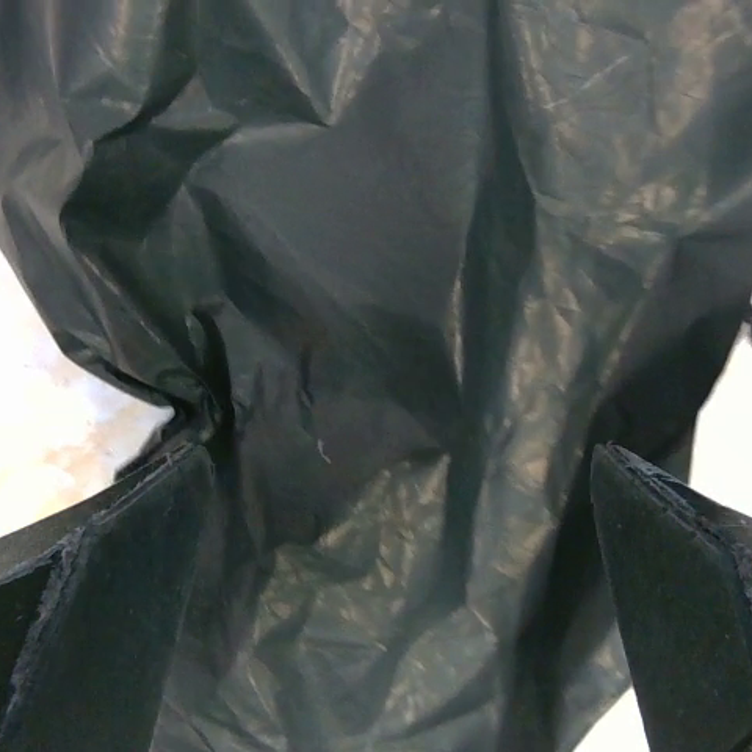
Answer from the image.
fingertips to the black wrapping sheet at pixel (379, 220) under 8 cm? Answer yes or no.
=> yes
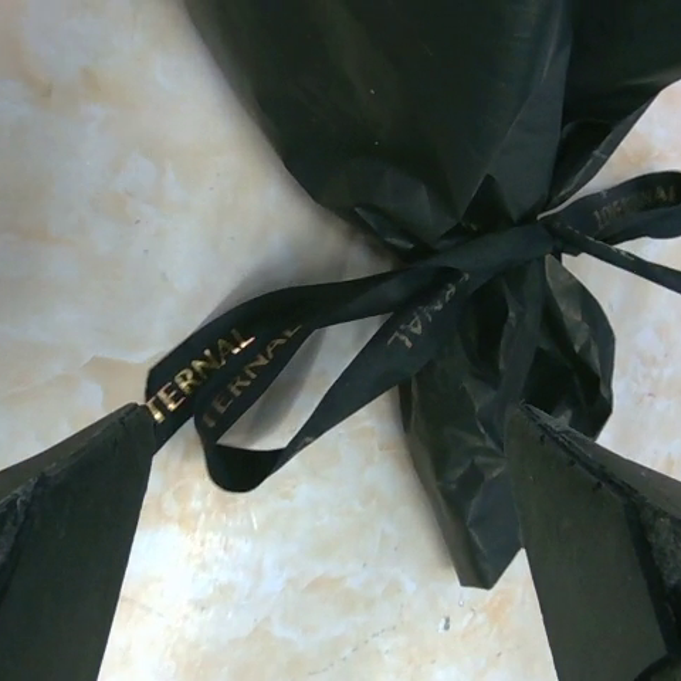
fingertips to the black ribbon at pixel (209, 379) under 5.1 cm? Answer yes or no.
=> no
